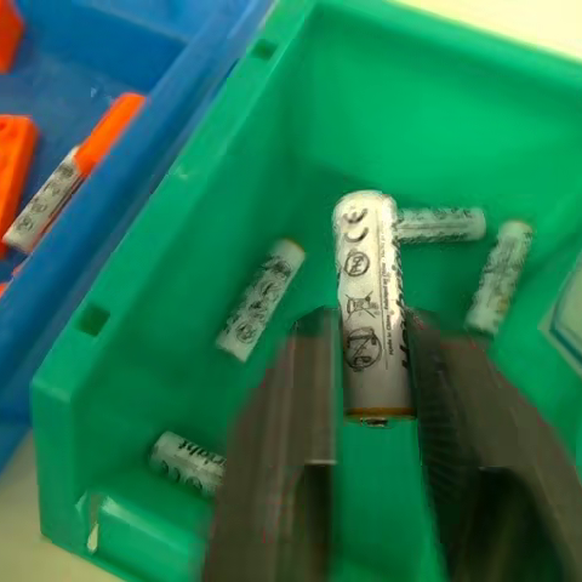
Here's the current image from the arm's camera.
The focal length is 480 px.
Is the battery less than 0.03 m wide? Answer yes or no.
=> yes
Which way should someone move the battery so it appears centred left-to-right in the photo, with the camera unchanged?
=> left
